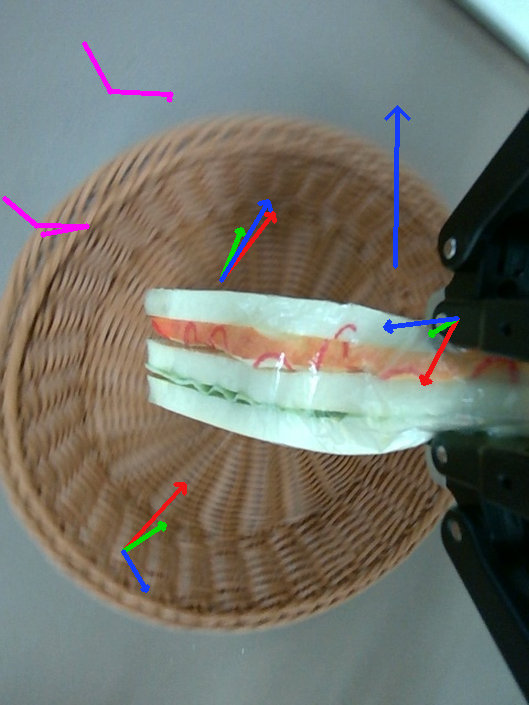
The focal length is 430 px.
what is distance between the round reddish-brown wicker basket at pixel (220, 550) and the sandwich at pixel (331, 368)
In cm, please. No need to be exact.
About 21 centimetres.
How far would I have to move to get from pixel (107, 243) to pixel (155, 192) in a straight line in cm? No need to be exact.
Around 4 centimetres, point to point.
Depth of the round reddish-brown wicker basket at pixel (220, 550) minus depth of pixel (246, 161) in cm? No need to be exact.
The round reddish-brown wicker basket at pixel (220, 550) is farther by 6 centimetres.
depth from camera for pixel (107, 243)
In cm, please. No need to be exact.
Maybe 22 centimetres.
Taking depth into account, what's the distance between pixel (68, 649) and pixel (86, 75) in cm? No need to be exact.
That's roughly 36 centimetres.
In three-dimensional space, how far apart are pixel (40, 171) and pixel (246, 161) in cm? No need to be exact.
It comes to 12 centimetres.
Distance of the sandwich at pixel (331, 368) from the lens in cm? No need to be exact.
13 centimetres, roughly.
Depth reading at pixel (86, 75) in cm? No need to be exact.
Maybe 24 centimetres.
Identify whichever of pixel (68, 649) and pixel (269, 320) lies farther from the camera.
I think pixel (68, 649).
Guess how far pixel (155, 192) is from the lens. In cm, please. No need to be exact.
Approximately 22 centimetres.
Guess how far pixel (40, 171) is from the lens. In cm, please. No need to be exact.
Approximately 24 centimetres.
